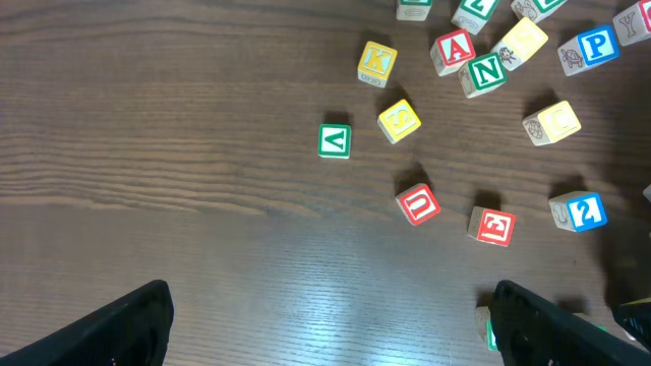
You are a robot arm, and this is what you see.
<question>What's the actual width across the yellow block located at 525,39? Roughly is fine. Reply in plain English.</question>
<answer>Close to 3 cm.</answer>
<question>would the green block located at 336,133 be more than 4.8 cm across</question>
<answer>no</answer>
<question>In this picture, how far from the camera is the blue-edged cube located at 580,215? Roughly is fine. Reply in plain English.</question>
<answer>The blue-edged cube located at 580,215 sits about 30 cm away.</answer>
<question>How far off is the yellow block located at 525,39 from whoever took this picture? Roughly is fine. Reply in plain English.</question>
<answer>30 cm, roughly.</answer>
